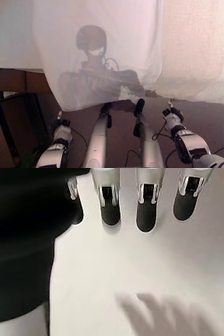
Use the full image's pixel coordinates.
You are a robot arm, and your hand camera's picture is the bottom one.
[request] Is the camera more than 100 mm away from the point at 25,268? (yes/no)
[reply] No
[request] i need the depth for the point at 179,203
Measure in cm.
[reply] Approx. 17.4 cm
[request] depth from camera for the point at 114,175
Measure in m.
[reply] Approx. 0.159 m
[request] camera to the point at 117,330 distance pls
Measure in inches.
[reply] Approx. 11.0 in
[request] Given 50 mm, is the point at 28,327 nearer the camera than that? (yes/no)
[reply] No
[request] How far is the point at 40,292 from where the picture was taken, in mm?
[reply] Approx. 68 mm
